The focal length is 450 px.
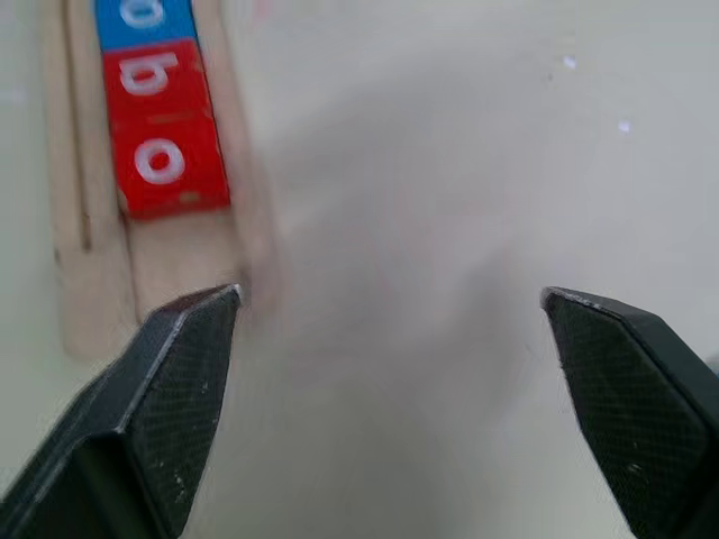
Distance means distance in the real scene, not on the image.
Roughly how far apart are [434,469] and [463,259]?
61 millimetres

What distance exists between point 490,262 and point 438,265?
1.6 cm

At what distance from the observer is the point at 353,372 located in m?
0.12

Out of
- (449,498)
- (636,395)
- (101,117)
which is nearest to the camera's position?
(636,395)

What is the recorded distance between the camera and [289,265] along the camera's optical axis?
0.13 metres

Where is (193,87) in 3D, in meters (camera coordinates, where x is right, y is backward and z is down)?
(-0.052, -0.144, -0.060)

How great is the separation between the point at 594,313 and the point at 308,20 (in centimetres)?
14.6

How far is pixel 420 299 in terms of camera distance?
13.3 cm

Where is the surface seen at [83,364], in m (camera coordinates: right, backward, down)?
(-0.073, -0.119, 0.026)

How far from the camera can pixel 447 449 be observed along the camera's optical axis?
115mm

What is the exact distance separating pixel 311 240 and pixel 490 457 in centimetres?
7.8

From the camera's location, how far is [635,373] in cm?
6.7

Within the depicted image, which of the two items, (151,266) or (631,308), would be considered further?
(151,266)

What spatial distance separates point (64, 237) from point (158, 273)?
3.1 centimetres

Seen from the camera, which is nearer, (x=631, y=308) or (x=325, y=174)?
(x=631, y=308)

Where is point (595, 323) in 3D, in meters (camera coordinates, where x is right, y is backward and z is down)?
(0.044, -0.079, 0.010)

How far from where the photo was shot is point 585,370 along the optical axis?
8.3cm

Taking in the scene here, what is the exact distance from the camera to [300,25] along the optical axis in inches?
6.46

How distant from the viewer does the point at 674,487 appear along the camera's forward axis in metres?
0.06

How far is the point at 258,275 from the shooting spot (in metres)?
0.13

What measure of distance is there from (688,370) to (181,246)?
12.3cm

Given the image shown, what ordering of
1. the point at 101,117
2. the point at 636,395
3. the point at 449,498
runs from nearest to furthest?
1. the point at 636,395
2. the point at 449,498
3. the point at 101,117

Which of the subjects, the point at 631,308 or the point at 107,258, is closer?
the point at 631,308
